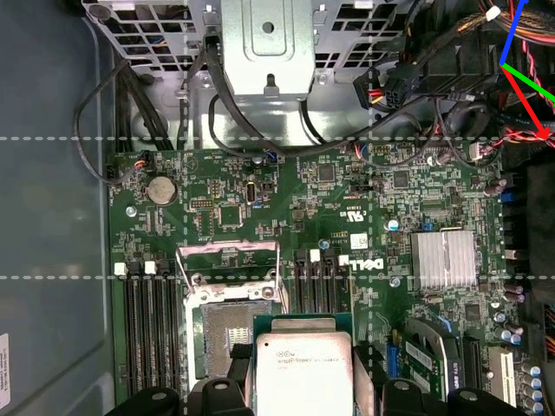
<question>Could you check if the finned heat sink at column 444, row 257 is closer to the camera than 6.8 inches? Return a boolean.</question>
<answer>False</answer>
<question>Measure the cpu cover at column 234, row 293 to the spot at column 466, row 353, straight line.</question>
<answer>7.2 inches.</answer>
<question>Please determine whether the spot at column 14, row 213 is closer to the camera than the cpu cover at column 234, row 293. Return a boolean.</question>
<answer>True</answer>
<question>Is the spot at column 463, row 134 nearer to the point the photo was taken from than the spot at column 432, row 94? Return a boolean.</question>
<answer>False</answer>
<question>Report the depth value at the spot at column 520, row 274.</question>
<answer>10.4 inches.</answer>
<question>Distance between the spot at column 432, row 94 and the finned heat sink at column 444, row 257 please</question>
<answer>4.7 inches.</answer>
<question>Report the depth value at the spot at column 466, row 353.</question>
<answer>10.2 inches.</answer>
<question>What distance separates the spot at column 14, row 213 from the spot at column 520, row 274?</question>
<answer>13.0 inches.</answer>
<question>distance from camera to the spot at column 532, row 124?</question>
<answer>8.6 inches.</answer>
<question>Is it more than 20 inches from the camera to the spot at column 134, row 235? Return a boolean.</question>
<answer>False</answer>
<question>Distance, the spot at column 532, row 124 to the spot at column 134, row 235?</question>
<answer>11.1 inches.</answer>
